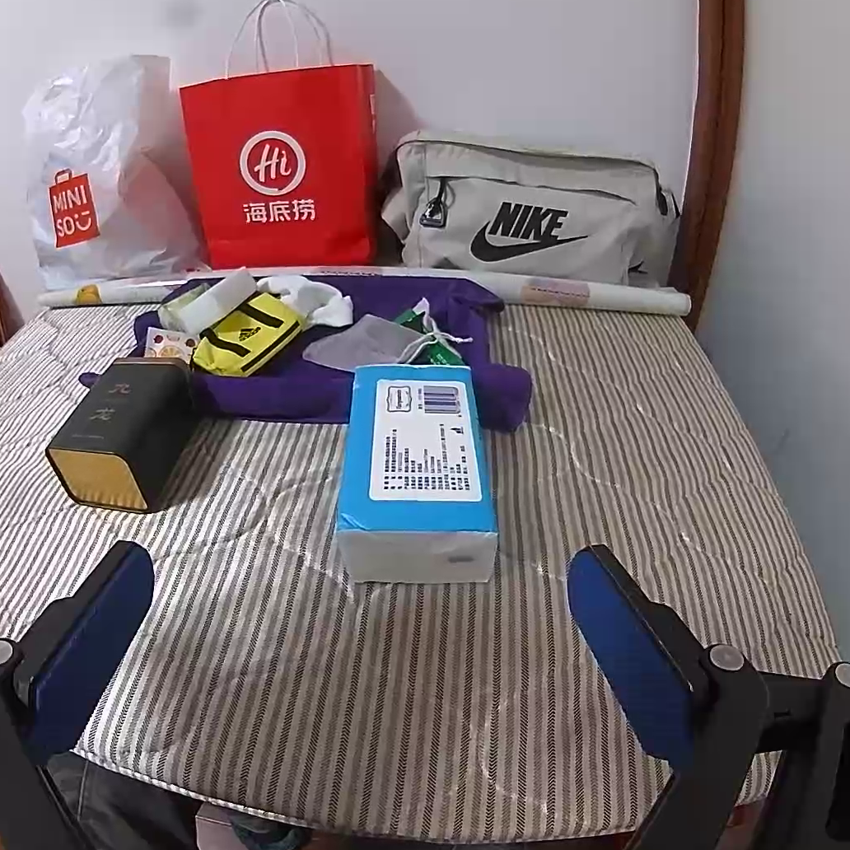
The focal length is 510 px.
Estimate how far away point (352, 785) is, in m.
0.206
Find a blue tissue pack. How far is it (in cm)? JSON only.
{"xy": [417, 517], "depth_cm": 27.1}
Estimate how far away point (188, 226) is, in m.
0.654
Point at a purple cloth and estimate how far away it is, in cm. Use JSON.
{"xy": [298, 390], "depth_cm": 41.3}
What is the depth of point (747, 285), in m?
0.535
